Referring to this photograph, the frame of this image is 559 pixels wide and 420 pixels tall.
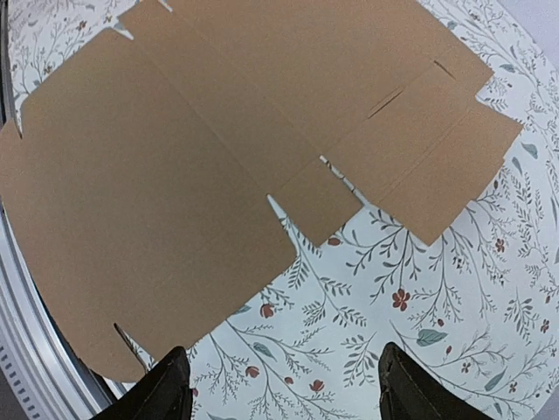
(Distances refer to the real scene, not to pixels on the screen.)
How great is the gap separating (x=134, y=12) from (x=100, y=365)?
40.7 centimetres

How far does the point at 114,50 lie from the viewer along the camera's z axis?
282mm

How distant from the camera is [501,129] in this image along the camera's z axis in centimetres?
26.9

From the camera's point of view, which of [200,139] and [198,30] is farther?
[198,30]

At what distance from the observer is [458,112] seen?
0.890ft

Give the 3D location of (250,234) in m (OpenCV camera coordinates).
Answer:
(-0.026, 0.022, 0.247)

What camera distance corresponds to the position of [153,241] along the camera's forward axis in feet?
0.804

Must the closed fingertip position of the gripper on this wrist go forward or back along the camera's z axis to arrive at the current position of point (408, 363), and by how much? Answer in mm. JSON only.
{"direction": "back", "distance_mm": 18}

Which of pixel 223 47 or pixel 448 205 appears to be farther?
pixel 223 47

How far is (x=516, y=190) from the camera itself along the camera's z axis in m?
0.257

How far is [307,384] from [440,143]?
258mm

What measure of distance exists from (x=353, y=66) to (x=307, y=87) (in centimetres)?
5.8

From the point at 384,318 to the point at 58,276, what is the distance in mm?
315

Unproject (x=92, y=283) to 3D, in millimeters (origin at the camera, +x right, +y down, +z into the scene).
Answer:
(-178, 71, 237)

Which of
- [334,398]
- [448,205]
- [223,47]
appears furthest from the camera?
[223,47]

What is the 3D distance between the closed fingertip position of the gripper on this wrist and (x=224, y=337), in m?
0.157

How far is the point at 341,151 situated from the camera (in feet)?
0.855

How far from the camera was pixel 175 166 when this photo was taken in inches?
10.12

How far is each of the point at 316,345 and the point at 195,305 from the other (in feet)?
0.353

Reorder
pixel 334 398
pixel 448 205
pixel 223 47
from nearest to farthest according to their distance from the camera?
pixel 334 398 → pixel 448 205 → pixel 223 47

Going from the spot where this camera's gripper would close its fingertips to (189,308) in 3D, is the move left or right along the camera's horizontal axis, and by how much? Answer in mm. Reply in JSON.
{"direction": "left", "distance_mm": 78}

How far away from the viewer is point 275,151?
10.23 inches

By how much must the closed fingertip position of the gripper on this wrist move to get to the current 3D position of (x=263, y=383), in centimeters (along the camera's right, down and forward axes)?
(-1.6, 9.7, 13.2)

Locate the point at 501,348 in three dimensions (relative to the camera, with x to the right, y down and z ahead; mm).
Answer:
(231, 146, 228)

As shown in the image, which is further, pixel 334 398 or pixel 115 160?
pixel 115 160

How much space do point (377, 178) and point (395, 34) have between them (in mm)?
182

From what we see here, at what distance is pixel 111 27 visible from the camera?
0.951 feet
